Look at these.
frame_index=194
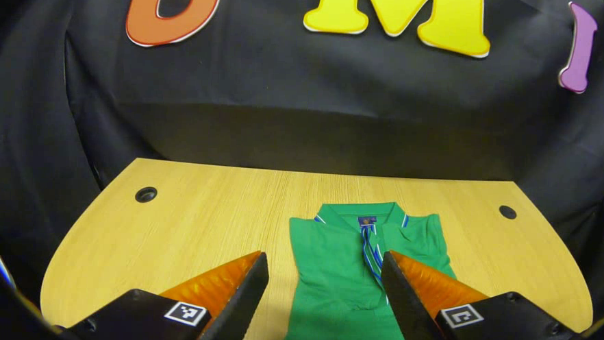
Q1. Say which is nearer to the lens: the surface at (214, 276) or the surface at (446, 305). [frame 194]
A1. surface at (446, 305)

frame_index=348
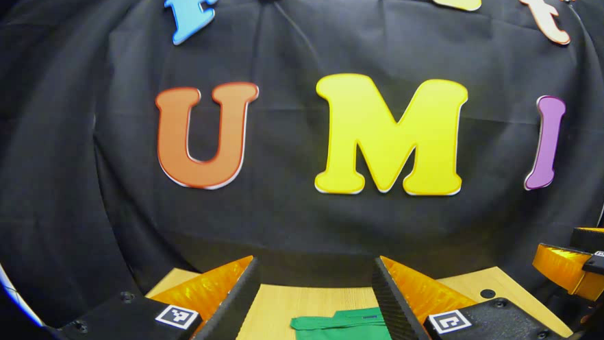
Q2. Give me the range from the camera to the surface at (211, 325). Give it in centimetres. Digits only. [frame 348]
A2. 5.7

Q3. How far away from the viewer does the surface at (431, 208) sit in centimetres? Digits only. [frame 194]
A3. 36.4

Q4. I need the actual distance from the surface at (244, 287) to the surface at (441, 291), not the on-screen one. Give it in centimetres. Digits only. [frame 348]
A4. 10.0

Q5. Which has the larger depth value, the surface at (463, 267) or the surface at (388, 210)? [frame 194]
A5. surface at (388, 210)

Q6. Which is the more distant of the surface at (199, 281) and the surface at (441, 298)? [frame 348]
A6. surface at (199, 281)

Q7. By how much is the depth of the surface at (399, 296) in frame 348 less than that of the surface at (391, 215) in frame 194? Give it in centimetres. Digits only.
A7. 26.7

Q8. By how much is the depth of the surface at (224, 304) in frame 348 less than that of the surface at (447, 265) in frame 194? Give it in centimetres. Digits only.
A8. 17.6

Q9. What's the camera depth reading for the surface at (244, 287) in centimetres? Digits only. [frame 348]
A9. 10.0

